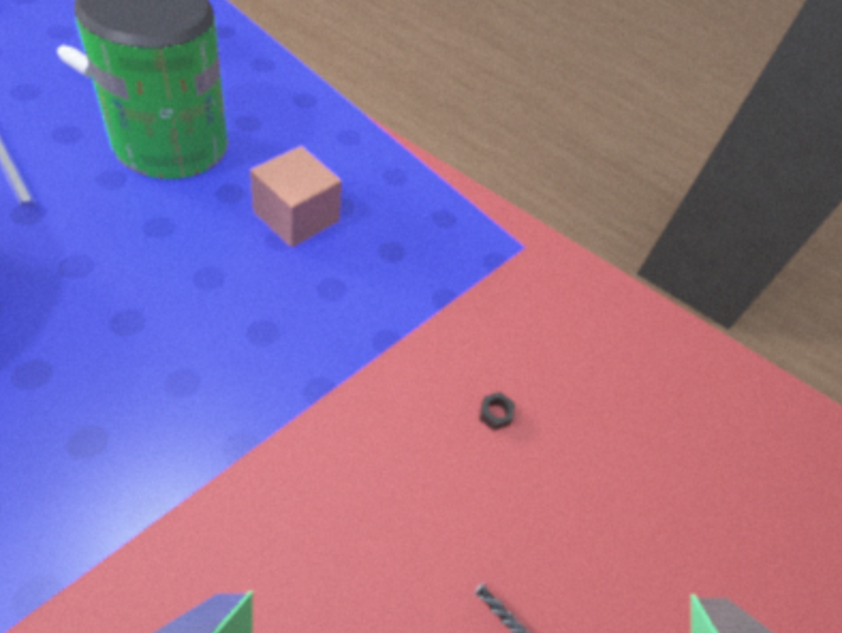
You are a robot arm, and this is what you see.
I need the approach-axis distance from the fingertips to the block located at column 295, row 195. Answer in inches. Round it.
10 inches or so.
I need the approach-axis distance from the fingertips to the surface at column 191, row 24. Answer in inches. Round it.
9 inches or so.
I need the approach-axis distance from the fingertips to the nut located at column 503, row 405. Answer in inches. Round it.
10 inches or so.
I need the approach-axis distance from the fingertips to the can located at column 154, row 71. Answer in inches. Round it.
9 inches or so.
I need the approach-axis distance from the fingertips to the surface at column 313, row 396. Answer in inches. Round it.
9 inches or so.
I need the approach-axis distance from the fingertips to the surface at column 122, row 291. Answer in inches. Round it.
9 inches or so.
